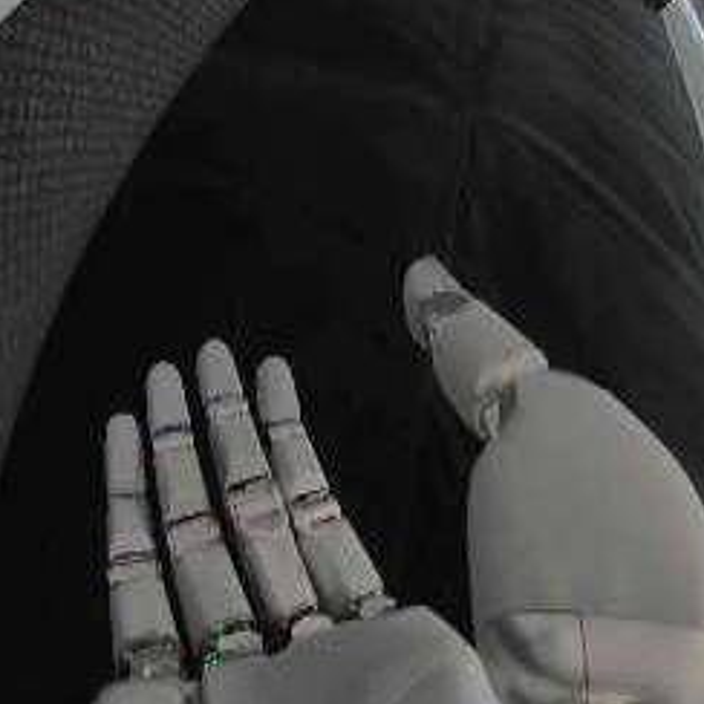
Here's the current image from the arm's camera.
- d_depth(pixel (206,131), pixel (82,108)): 52.7cm
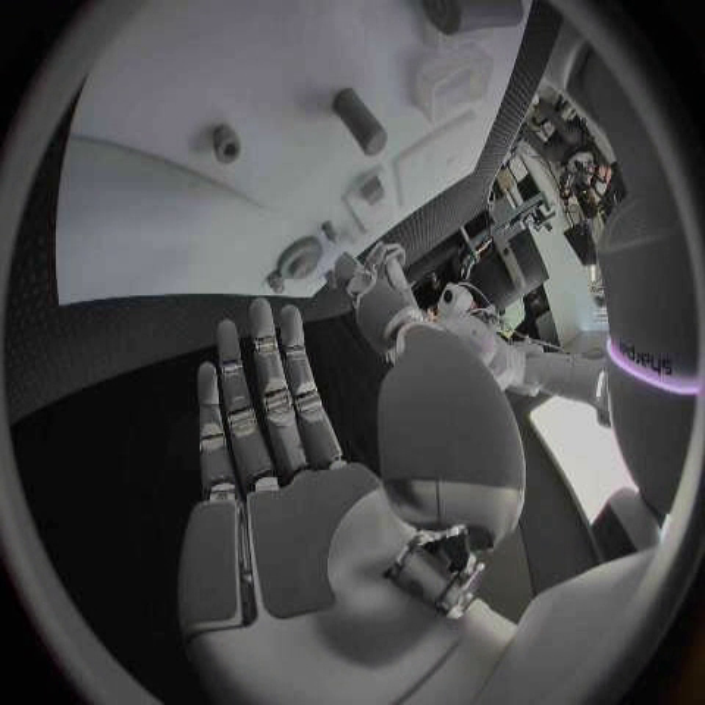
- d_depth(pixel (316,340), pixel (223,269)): 99.9cm
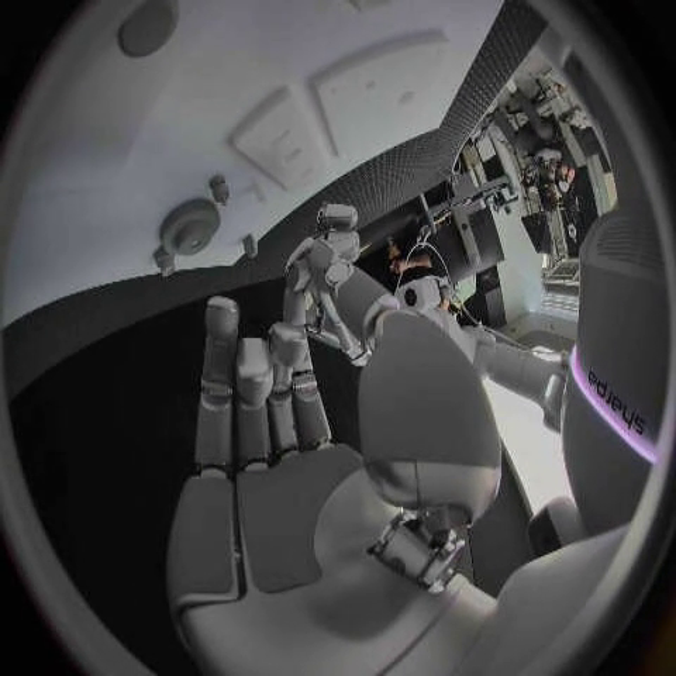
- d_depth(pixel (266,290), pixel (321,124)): 97.5cm
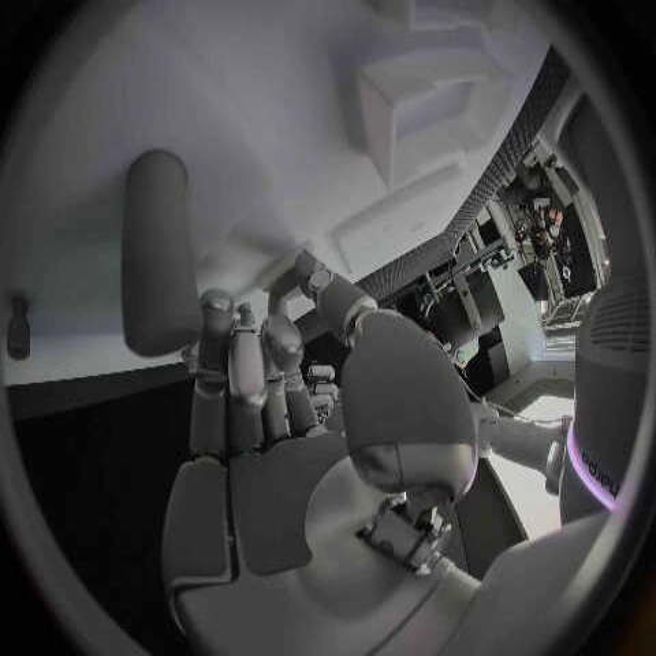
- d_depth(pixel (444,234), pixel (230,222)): 20.0cm
